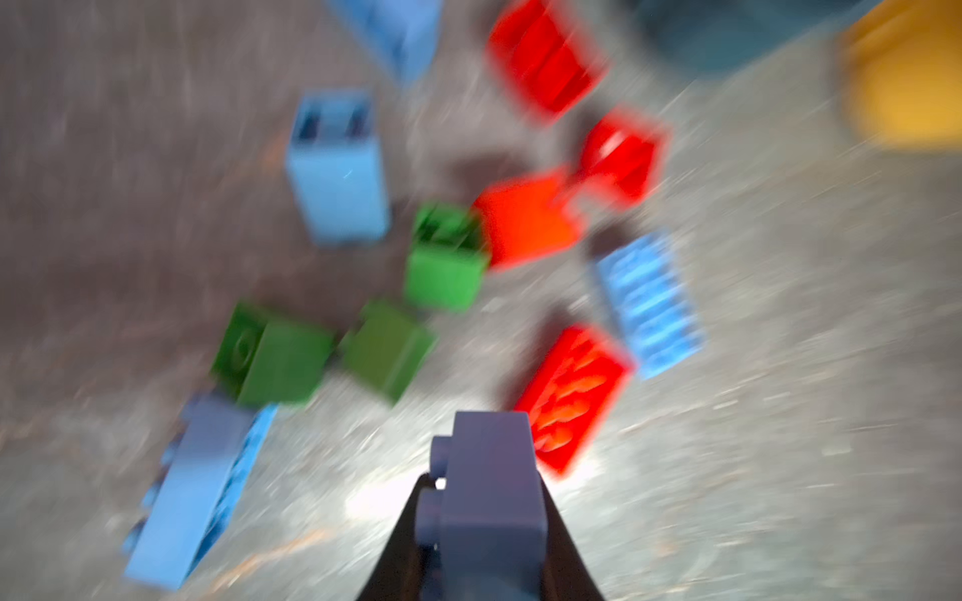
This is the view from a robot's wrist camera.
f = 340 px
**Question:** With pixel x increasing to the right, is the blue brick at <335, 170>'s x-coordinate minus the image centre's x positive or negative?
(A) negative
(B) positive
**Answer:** A

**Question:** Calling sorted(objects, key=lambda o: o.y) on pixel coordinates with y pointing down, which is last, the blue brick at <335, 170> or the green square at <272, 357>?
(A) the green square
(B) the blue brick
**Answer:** A

